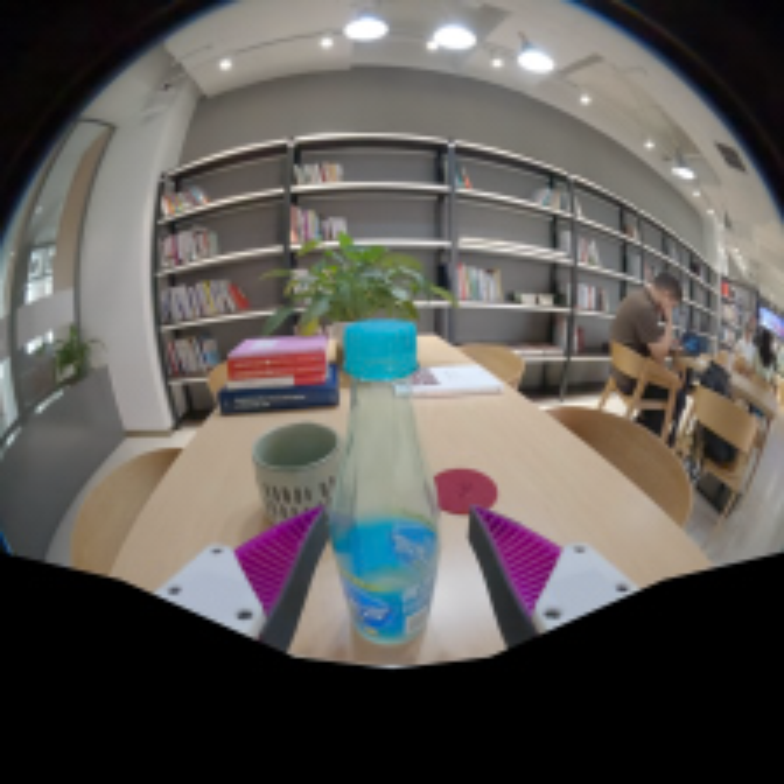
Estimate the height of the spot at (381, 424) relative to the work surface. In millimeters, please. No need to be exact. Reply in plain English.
It's 192 mm up.
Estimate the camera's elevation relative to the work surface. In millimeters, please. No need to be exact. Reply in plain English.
It's 252 mm up.
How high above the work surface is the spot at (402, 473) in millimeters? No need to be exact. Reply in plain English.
Its height is 169 mm.
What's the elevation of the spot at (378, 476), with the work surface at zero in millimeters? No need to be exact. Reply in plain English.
It's 168 mm up.
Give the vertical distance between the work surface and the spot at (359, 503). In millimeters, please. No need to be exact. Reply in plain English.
Its height is 155 mm.
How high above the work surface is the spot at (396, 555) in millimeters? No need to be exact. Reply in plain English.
Its height is 126 mm.
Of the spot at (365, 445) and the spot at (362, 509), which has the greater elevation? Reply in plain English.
The spot at (365, 445) is higher.
